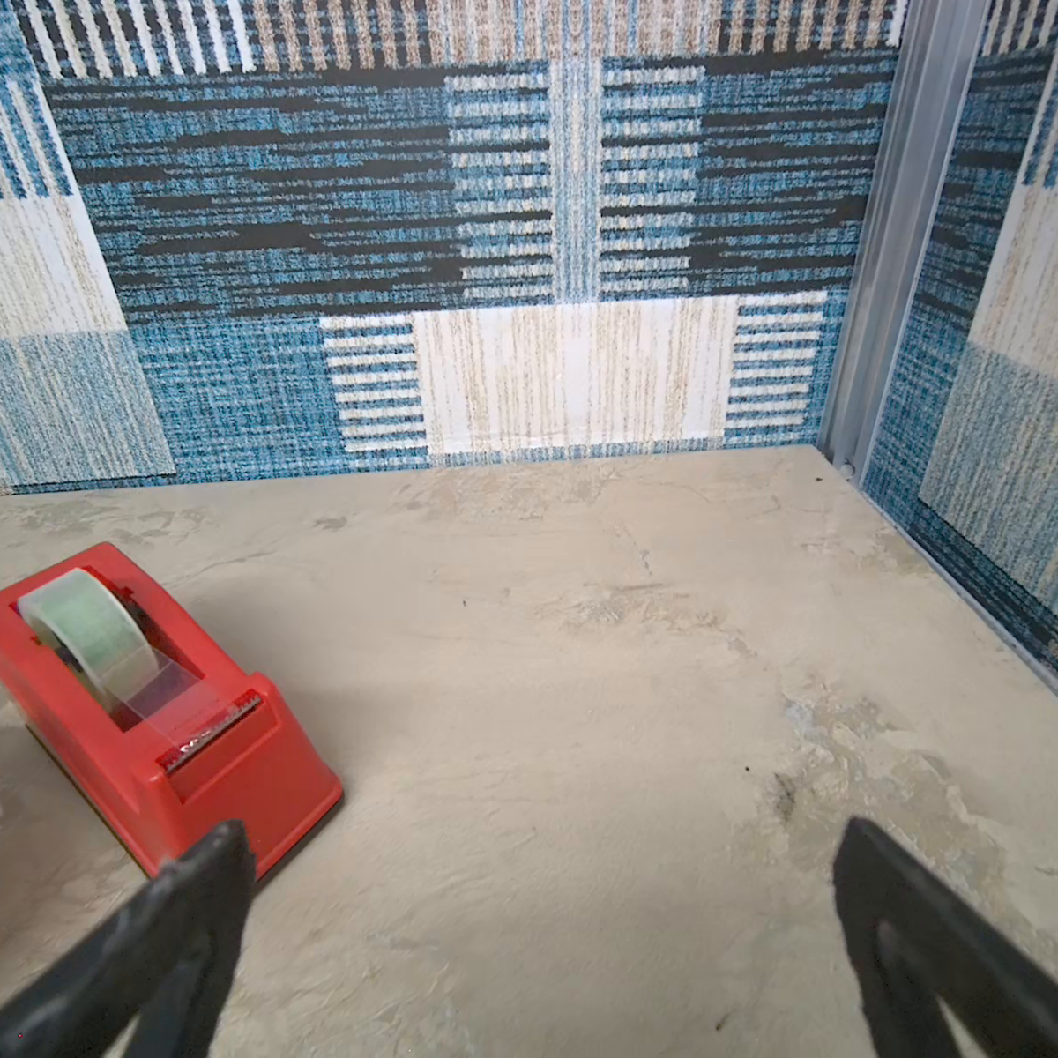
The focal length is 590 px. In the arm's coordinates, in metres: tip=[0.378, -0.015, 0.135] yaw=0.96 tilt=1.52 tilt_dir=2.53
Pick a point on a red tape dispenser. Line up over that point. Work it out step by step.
Red tape dispenser: pixel (175, 736)
Where the gripper would land: below the image
Gap right in the image ≈ -0.119 m
Gap up in the image ≈ 0.073 m
Image right, in the arm's axes = (cos(yaw), sin(yaw)) = (cos(0.96), sin(0.96)) = (0.574, 0.819)
Image up, in the arm's axes = (-sin(yaw), cos(yaw)) = (-0.819, 0.574)
Move = gap right * image right + gap up * image up = -0.119 * (0.574, 0.819) + 0.073 * (-0.819, 0.574) = (-0.128, -0.056) m
New position = tip + move = (0.378, -0.015) + (-0.128, -0.056) = (0.250, -0.071) m
Length of the move = sqrt((-0.128)^2 + (-0.056)^2) = 0.140 m
Already lined up (within 0.02 m)? 0.140 >= 0.02, so no
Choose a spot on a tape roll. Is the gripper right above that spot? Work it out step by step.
Tape roll: pixel (74, 614)
Where the gripper would land: below the image
Gap right in the image ≈ -0.173 m
Gap up in the image ≈ 0.113 m
Image right, in the arm's axes = (cos(yaw), sin(yaw)) = (cos(0.96), sin(0.96)) = (0.574, 0.819)
Image up, in the arm's axes = (-sin(yaw), cos(yaw)) = (-0.819, 0.574)
Move = gap right * image right + gap up * image up = -0.173 * (0.574, 0.819) + 0.113 * (-0.819, 0.574) = (-0.192, -0.077) m
New position = tip + move = (0.378, -0.015) + (-0.192, -0.077) = (0.186, -0.092) m
Length of the move = sqrt((-0.192)^2 + (-0.077)^2) = 0.207 m
Lined up (within 0.02 m)? 0.207 >= 0.02, so no
